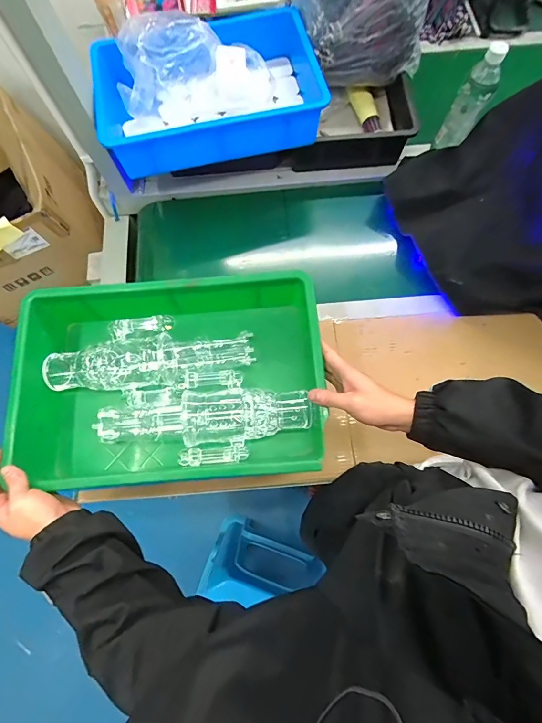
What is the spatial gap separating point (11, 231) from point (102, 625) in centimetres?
93.9

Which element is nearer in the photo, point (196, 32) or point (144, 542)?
point (196, 32)

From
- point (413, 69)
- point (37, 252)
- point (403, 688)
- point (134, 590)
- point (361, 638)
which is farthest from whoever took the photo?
point (37, 252)

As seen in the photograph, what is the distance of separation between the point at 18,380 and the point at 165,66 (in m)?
0.566

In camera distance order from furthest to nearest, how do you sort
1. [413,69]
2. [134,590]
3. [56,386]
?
1. [413,69]
2. [56,386]
3. [134,590]

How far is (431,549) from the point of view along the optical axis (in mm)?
186

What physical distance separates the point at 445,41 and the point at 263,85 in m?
0.601

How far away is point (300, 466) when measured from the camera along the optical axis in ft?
1.425

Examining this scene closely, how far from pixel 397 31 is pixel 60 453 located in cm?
93.9

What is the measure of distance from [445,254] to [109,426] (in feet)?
2.181

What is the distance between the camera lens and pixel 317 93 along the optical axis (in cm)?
62.6

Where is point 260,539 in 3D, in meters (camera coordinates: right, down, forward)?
(-0.035, 0.573, 1.109)

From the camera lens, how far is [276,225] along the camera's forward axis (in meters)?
0.877

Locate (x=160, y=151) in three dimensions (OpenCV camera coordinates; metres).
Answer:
(-0.206, -0.392, 0.644)

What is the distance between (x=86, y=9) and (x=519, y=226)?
116.9 centimetres

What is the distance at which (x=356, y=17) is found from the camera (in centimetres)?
64.9

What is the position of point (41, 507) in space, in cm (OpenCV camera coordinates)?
(-25.8, 16.4, 38.8)

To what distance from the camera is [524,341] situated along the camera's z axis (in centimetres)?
67.4

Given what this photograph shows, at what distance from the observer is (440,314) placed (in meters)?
0.694

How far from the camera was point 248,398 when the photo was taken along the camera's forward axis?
0.491 m

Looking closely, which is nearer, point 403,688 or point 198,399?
point 403,688

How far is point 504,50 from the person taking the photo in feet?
1.960

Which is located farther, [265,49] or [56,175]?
[56,175]
